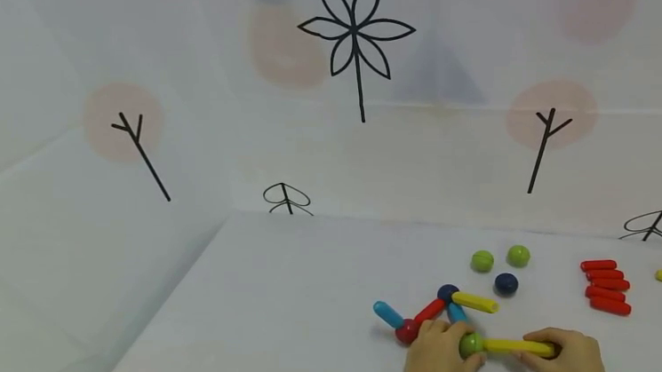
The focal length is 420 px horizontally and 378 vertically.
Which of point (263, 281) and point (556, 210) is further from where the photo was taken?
point (263, 281)

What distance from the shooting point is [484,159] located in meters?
0.592

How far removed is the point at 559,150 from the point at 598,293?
23.9 centimetres

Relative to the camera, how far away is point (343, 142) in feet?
2.115

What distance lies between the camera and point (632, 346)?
473mm

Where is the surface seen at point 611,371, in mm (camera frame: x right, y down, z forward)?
(332, 247, 451)

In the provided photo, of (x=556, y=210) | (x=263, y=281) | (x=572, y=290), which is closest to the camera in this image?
(x=572, y=290)

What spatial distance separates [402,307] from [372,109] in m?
0.338

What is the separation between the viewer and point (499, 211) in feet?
2.171

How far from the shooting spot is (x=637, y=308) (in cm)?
52.1

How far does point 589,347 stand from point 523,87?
0.346 m

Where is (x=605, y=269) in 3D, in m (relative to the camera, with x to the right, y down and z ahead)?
(0.418, 0.142, 0.578)

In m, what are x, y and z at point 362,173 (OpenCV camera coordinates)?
(0.052, -0.024, 0.687)

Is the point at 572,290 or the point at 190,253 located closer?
the point at 572,290

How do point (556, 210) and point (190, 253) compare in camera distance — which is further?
point (190, 253)

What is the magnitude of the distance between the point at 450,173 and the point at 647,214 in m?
0.323

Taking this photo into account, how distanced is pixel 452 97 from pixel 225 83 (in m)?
0.321

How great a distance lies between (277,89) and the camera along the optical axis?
0.607m

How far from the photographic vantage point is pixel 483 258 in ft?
2.052

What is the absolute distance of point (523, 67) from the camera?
0.475m

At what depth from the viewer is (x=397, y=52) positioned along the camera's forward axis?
50.8cm

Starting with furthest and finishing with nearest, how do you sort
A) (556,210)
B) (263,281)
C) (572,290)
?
(263,281) > (556,210) > (572,290)

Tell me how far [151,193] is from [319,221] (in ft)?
0.893
